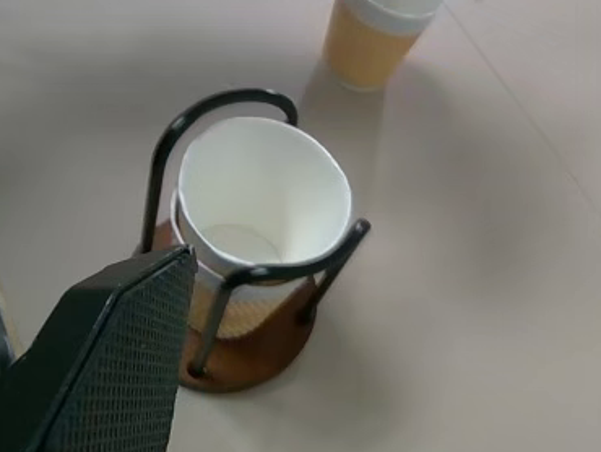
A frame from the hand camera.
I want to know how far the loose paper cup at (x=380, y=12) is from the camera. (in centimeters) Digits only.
40.2

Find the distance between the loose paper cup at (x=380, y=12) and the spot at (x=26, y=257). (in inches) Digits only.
9.9

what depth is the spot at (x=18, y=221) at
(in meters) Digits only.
0.354

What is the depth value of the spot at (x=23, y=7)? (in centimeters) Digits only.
41.8

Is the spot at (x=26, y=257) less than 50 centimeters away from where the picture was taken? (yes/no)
yes

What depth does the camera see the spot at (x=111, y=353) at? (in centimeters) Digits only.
7.4

